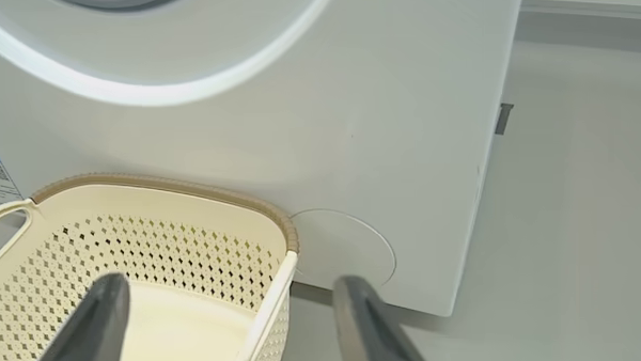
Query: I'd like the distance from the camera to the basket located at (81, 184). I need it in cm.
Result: The camera is 50.9 cm from the basket located at (81, 184).
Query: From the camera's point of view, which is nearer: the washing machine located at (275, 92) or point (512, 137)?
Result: That would be the washing machine located at (275, 92).
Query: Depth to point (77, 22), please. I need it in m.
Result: It's roughly 0.456 m from the lens.
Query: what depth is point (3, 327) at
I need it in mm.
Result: 438 mm from the camera.
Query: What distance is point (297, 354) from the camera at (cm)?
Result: Looks like 51.2 cm.
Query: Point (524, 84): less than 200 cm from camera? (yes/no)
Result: Yes.
